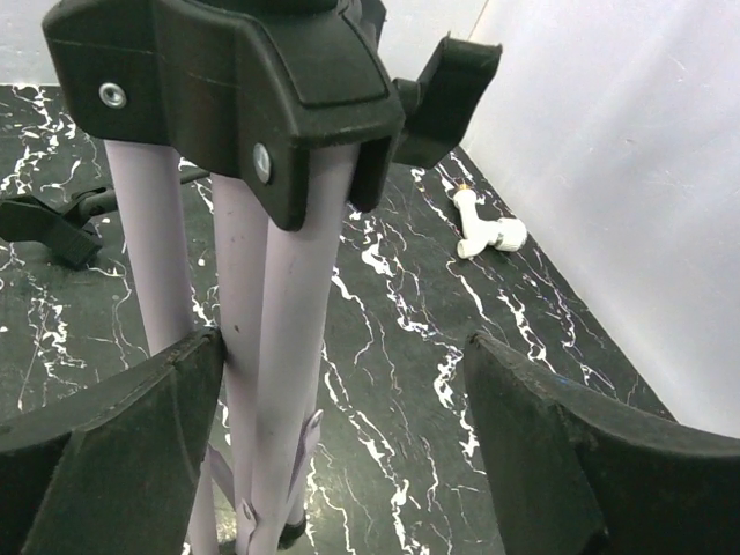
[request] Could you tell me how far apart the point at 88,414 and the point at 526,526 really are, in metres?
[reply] roughly 0.085 metres
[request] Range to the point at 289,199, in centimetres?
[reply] I'd estimate 9.0 centimetres.
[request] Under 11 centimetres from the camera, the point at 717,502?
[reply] yes
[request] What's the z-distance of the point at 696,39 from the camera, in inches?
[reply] Somewhere near 19.3 inches.
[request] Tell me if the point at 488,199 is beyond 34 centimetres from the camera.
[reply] yes
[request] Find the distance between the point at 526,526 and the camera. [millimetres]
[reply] 99 millimetres from the camera.
